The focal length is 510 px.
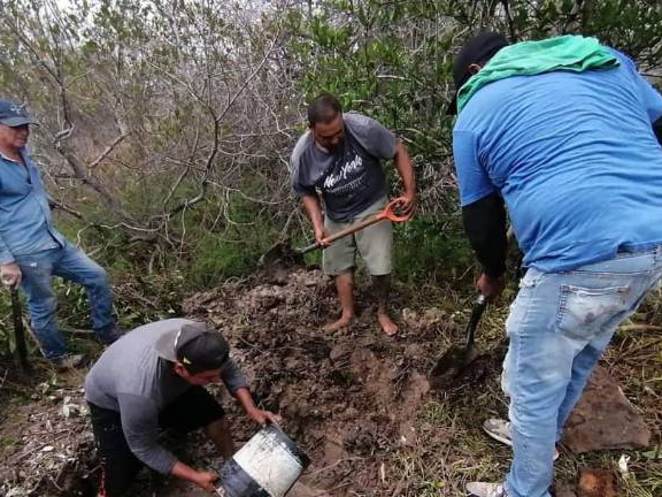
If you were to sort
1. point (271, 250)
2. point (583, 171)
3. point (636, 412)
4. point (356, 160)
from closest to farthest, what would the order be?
point (583, 171) < point (636, 412) < point (356, 160) < point (271, 250)

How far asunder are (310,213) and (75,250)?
5.57 feet

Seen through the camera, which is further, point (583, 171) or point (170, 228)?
point (170, 228)

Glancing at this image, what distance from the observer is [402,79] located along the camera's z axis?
321 centimetres

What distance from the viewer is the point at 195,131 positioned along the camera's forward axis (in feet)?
16.6

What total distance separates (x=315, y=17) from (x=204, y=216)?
7.79 ft

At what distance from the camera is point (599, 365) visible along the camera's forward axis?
9.10 feet

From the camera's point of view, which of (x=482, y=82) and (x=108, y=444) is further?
(x=108, y=444)

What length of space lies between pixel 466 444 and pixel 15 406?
2.85 meters

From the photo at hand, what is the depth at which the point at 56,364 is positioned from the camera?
3589 mm

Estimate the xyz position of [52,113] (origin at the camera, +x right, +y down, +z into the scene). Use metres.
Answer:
(-2.82, -1.37, 5.16)

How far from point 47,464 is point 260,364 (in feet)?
4.12

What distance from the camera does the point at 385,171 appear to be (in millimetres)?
3540

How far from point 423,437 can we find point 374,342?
833 mm

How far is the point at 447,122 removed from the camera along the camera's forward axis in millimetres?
3296

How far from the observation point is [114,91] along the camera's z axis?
5.16 meters

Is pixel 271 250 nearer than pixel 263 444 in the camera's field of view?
No

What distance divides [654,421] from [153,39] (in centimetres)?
500

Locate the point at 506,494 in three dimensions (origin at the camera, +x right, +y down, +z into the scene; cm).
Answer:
(74, 103, 213)

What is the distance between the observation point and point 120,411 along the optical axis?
233 centimetres

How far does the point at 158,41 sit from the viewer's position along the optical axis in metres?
4.89

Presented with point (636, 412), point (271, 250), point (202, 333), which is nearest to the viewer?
point (202, 333)

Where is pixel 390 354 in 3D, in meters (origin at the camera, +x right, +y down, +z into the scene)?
(0.38, 0.68, 3.24)
